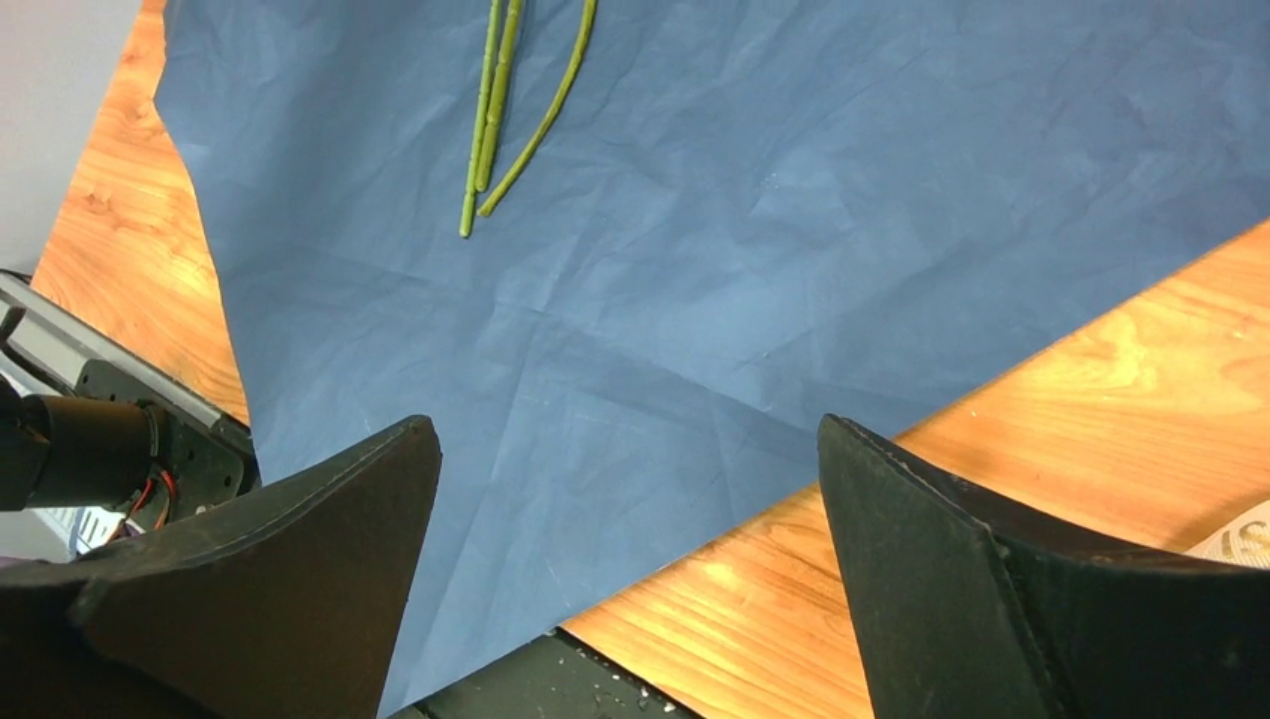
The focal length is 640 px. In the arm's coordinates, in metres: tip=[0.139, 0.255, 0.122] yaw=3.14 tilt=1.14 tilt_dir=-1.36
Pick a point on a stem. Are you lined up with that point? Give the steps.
Stem: at (566, 83)
Where the gripper would land if lowered vertically: (736, 459)
Gap right in the picture: about -0.077 m
Gap up in the picture: about 0.184 m
Picture right, in the arm's axes = (cos(yaw), sin(yaw)) = (cos(3.14), sin(3.14)) = (-1.000, 0.002)
Picture up, in the arm's axes = (-sin(yaw), cos(yaw)) = (-0.002, -1.000)
Move = gap right * picture right + gap up * picture up = -0.077 * (-1.000, 0.002) + 0.184 * (-0.002, -1.000) = (0.077, -0.184) m
Goal = tip + move = (0.139, 0.255) + (0.077, -0.184) = (0.216, 0.071) m
Distance to move = sqrt(0.077^2 + (-0.184)^2) = 0.199 m
Lined up (within 0.02 m)? 0.199 >= 0.02, so no
